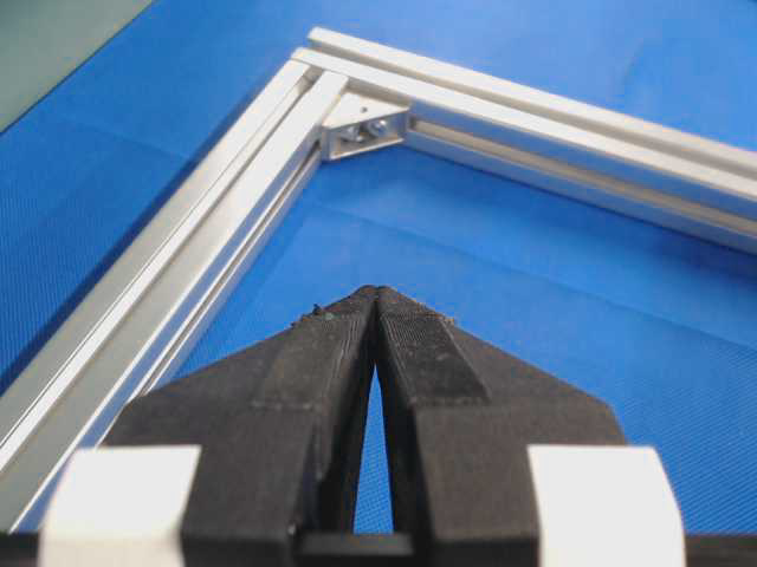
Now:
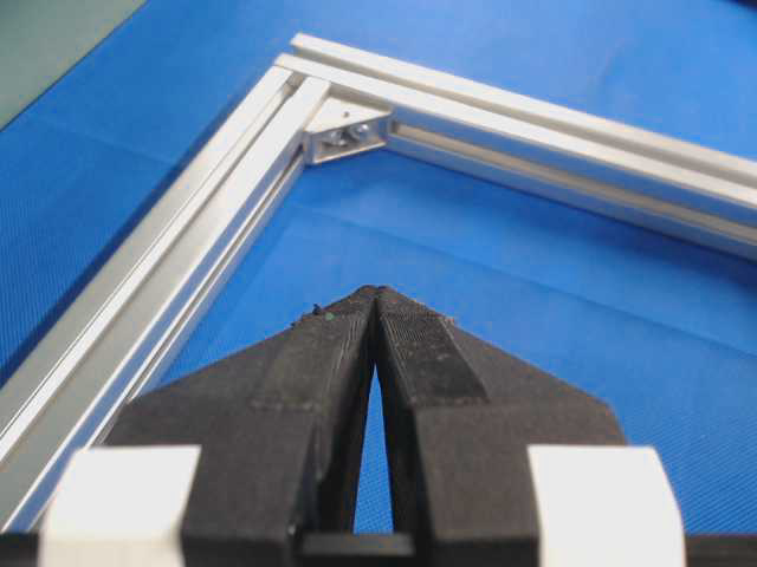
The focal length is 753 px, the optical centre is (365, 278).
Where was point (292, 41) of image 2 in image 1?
[310, 35]
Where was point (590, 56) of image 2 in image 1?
[614, 52]
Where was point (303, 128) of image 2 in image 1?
[320, 123]
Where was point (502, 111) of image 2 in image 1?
[524, 107]
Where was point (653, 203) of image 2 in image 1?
[680, 203]
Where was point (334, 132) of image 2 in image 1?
[351, 128]
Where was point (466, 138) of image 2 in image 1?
[487, 135]
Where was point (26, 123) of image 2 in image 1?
[39, 117]
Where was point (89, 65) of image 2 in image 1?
[103, 59]
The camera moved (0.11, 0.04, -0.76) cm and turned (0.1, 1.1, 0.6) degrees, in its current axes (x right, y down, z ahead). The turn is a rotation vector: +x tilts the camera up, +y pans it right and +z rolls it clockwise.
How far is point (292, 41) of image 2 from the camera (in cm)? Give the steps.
Match in image 1: (310, 35)
Lens distortion: small
With the camera's turn undone = (310, 35) rotated by (-0.1, -1.1, -0.6) degrees = (293, 37)
Disparity in y = 37 − 41 = -4 px, too small to triangulate
Depth ≈ 35.0 cm
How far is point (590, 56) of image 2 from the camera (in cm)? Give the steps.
Match in image 1: (614, 52)
Lens distortion: small
With the camera's turn undone = (614, 52) rotated by (-0.1, -1.1, -0.6) degrees = (596, 52)
Disparity in x = 596 − 590 = 6 px, too small to triangulate
Depth ≈ 40.8 cm
